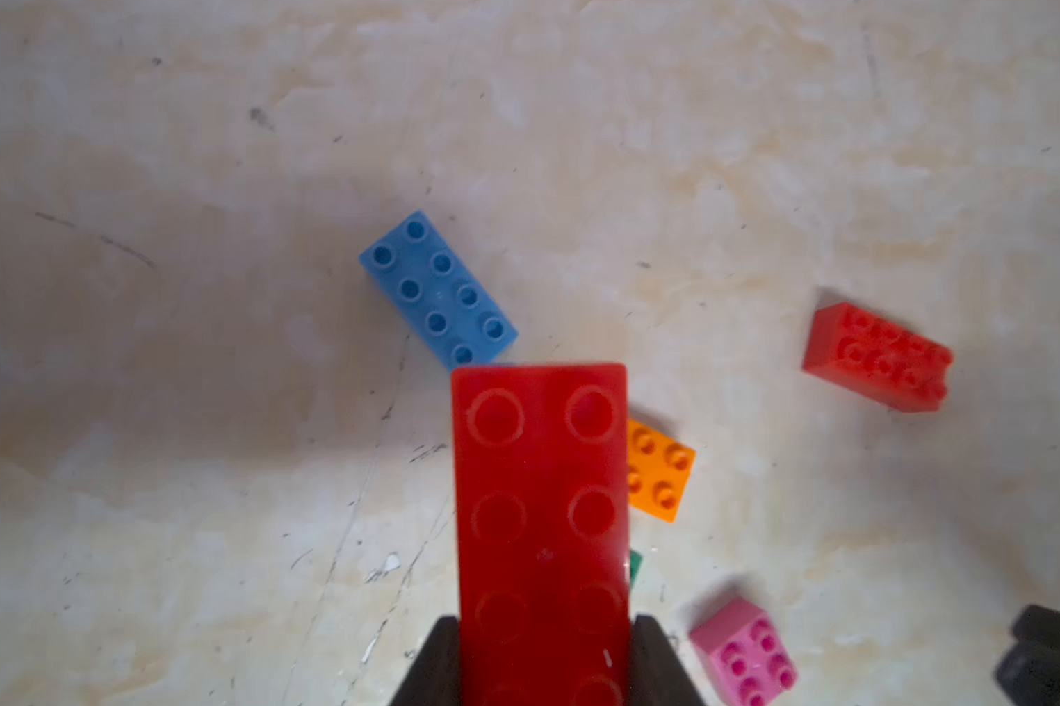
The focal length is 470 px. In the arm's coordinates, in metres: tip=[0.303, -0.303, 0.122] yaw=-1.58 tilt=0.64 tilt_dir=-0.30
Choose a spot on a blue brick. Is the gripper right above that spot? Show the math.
Blue brick: at (440, 299)
Where the gripper would land: (542, 644)
Error right in the picture ≈ -0.023 m
Error up in the picture ≈ 0.094 m
Picture right, in the arm's axes = (cos(yaw), sin(yaw)) = (cos(-1.58), sin(-1.58)) = (-0.009, -1.000)
Picture up, in the arm's axes = (-sin(yaw), cos(yaw)) = (1.000, -0.009)
Move = error right · picture right + error up · picture up = -0.023 · (-0.009, -1.000) + 0.094 · (1.000, -0.009) = (0.094, 0.022) m
Target = tip + move = (0.303, -0.303) + (0.094, 0.022) = (0.397, -0.281) m
Length of the move = √(0.094² + 0.022²) = 0.097 m
Lined up (within 0.02 m)? 0.097 ≥ 0.02, so no
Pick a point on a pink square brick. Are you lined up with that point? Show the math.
Pink square brick: at (746, 660)
Where the gripper would land: (542, 644)
Error right in the picture ≈ 0.104 m
Error up in the picture ≈ -0.044 m
Picture right, in the arm's axes = (cos(yaw), sin(yaw)) = (cos(-1.58), sin(-1.58)) = (-0.009, -1.000)
Picture up, in the arm's axes = (-sin(yaw), cos(yaw)) = (1.000, -0.009)
Move = error right · picture right + error up · picture up = 0.104 · (-0.009, -1.000) + (-0.044) · (1.000, -0.009) = (-0.045, -0.104) m
Target = tip + move = (0.303, -0.303) + (-0.045, -0.104) = (0.258, -0.407) m
Length of the move = √((-0.045)² + (-0.104)²) = 0.113 m
Lined up (within 0.02 m)? 0.113 ≥ 0.02, so no
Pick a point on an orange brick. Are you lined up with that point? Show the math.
Orange brick: at (657, 458)
Where the gripper would land: (542, 644)
Error right in the picture ≈ 0.069 m
Error up in the picture ≈ 0.034 m
Picture right, in the arm's axes = (cos(yaw), sin(yaw)) = (cos(-1.58), sin(-1.58)) = (-0.009, -1.000)
Picture up, in the arm's axes = (-sin(yaw), cos(yaw)) = (1.000, -0.009)
Move = error right · picture right + error up · picture up = 0.069 · (-0.009, -1.000) + 0.034 · (1.000, -0.009) = (0.033, -0.069) m
Target = tip + move = (0.303, -0.303) + (0.033, -0.069) = (0.336, -0.372) m
Length of the move = √(0.033² + (-0.069)²) = 0.076 m
Lined up (within 0.02 m)? 0.076 ≥ 0.02, so no
